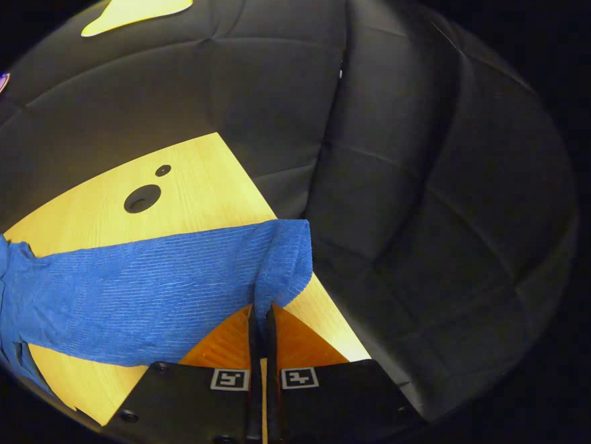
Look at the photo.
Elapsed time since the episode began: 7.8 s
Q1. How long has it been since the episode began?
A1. It has been 7.8 seconds since the episode began.

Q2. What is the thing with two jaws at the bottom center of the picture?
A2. My gripper

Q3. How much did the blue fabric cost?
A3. I can't tell its price from a photo.

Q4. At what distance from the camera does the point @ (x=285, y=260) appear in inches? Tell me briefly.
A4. 7 in or so.

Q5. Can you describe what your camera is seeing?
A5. A fisheye view shows my gripper's two fingers at the edge of a piece of blue striped fabric on a light wooden table, with dark sheeting behind it.

